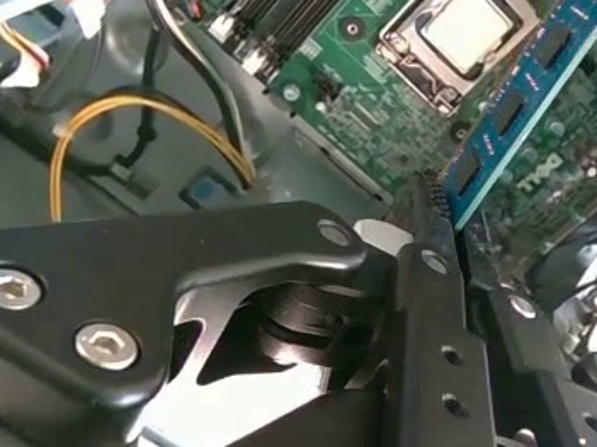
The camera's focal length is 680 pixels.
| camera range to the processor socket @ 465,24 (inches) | 12 |
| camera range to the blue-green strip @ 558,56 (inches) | 6 |
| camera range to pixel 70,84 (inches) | 14 |
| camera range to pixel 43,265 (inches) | 3 |
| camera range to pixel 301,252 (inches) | 4 |
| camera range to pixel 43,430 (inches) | 3 |
